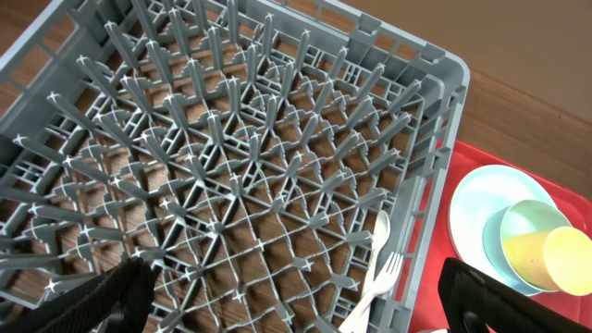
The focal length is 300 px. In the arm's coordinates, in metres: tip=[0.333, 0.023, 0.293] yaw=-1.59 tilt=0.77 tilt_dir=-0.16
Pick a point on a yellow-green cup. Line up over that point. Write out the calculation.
Yellow-green cup: at (565, 259)
Where the gripper would land: (260, 264)
Offset right in the image ≈ 0.349 m
Offset up in the image ≈ 0.010 m
Image right, in the arm's axes = (cos(yaw), sin(yaw)) = (cos(-1.59), sin(-1.59)) = (-0.019, -1.000)
Image up, in the arm's axes = (-sin(yaw), cos(yaw)) = (1.000, -0.019)
Move = offset right × image right + offset up × image up = 0.349 × (-0.019, -1.000) + 0.010 × (1.000, -0.019) = (0.003, -0.349) m
Goal = tip + move = (0.333, 0.023) + (0.003, -0.349) = (0.336, -0.326) m
Length of the move = √(0.003² + (-0.349)²) = 0.349 m
Lined up before the move (within 0.02 m)? 0.349 ≥ 0.02, so no
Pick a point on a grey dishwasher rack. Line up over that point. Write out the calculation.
Grey dishwasher rack: at (435, 102)
Where the gripper would land: (260, 264)
Offset right in the image ≈ 0.246 m
Offset up in the image ≈ 0.233 m
Image right, in the arm's axes = (cos(yaw), sin(yaw)) = (cos(-1.59), sin(-1.59)) = (-0.019, -1.000)
Image up, in the arm's axes = (-sin(yaw), cos(yaw)) = (1.000, -0.019)
Move = offset right × image right + offset up × image up = 0.246 × (-0.019, -1.000) + 0.233 × (1.000, -0.019) = (0.228, -0.250) m
Goal = tip + move = (0.333, 0.023) + (0.228, -0.250) = (0.561, -0.227) m
Length of the move = √(0.228² + (-0.250)²) = 0.338 m
Lined up before the move (within 0.02 m)? 0.338 ≥ 0.02, so no
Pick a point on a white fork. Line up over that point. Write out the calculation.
White fork: at (387, 272)
Where the gripper would land: (260, 264)
Offset right in the image ≈ 0.138 m
Offset up in the image ≈ -0.006 m
Image right, in the arm's axes = (cos(yaw), sin(yaw)) = (cos(-1.59), sin(-1.59)) = (-0.019, -1.000)
Image up, in the arm's axes = (-sin(yaw), cos(yaw)) = (1.000, -0.019)
Move = offset right × image right + offset up × image up = 0.138 × (-0.019, -1.000) + (-0.006) × (1.000, -0.019) = (-0.009, -0.138) m
Goal = tip + move = (0.333, 0.023) + (-0.009, -0.138) = (0.324, -0.115) m
Length of the move = √((-0.009)² + (-0.138)²) = 0.138 m
Lined up before the move (within 0.02 m)? 0.138 ≥ 0.02, so no
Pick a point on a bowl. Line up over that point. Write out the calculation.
Bowl: at (518, 227)
Where the gripper would land: (260, 264)
Offset right in the image ≈ 0.340 m
Offset up in the image ≈ 0.051 m
Image right, in the arm's axes = (cos(yaw), sin(yaw)) = (cos(-1.59), sin(-1.59)) = (-0.019, -1.000)
Image up, in the arm's axes = (-sin(yaw), cos(yaw)) = (1.000, -0.019)
Move = offset right × image right + offset up × image up = 0.340 × (-0.019, -1.000) + 0.051 × (1.000, -0.019) = (0.045, -0.341) m
Goal = tip + move = (0.333, 0.023) + (0.045, -0.341) = (0.378, -0.318) m
Length of the move = √(0.045² + (-0.341)²) = 0.344 m
Lined up before the move (within 0.02 m)? 0.344 ≥ 0.02, so no
